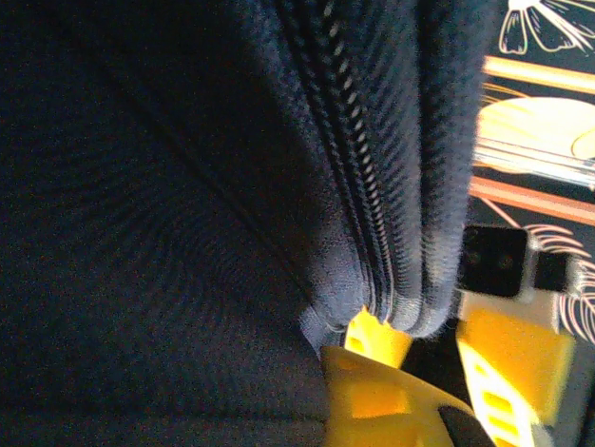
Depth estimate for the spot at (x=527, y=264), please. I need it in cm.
21.1 centimetres

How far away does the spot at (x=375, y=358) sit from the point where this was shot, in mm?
182 millimetres

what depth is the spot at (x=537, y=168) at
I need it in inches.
30.5 inches

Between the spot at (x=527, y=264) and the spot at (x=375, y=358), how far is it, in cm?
10.6 centimetres

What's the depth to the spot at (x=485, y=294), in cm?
21.8 centimetres

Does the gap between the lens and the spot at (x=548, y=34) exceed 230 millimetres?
yep

